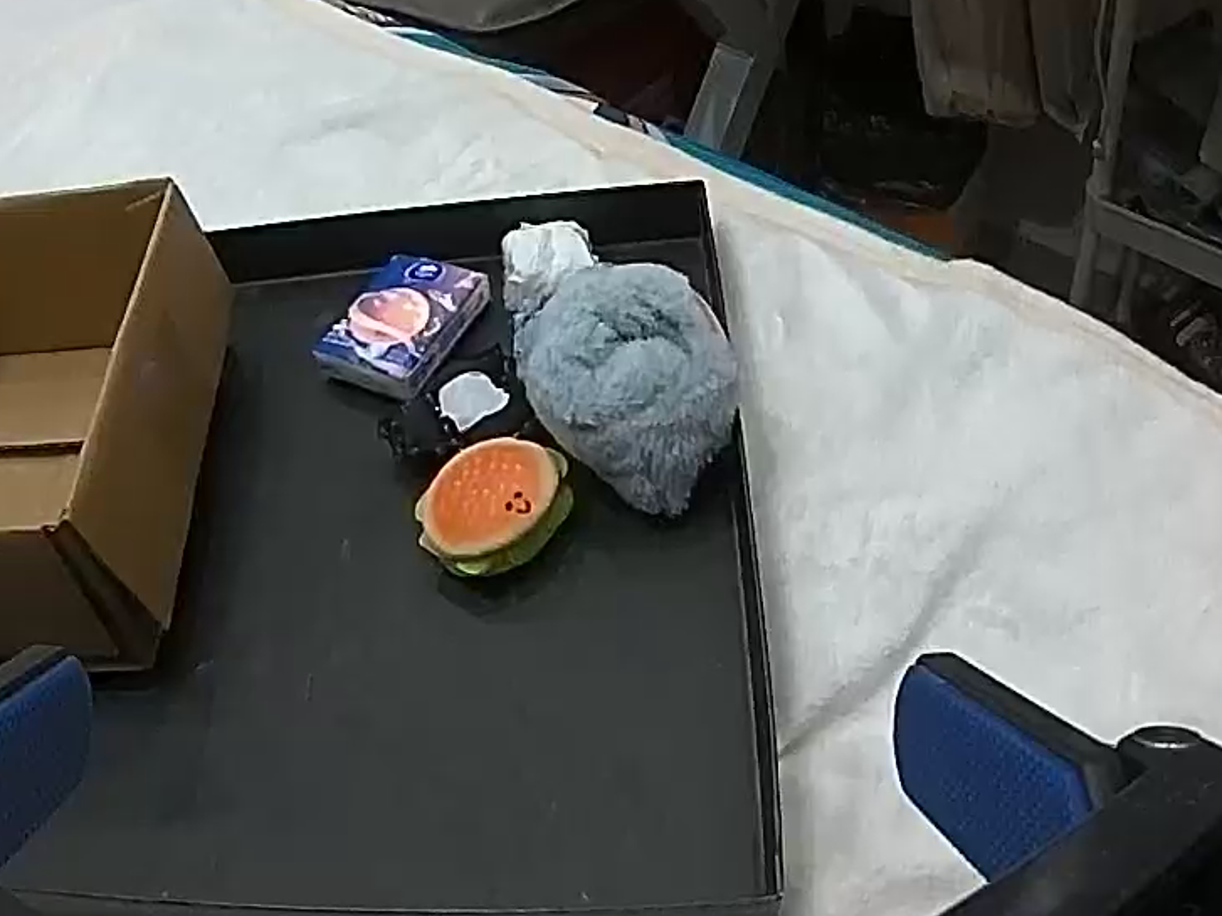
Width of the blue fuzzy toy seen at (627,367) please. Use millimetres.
About 87 millimetres.

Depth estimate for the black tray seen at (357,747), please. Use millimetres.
About 428 millimetres.

